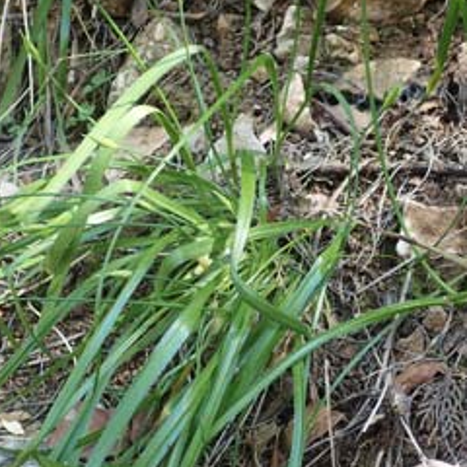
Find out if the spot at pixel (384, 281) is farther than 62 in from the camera No
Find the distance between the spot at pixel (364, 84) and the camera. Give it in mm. 934 mm
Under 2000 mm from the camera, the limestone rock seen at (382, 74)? Yes
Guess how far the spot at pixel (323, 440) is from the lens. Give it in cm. 77.5 cm
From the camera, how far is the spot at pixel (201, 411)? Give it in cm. 73.9 cm
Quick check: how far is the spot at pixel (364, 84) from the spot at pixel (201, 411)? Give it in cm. 28.7 cm
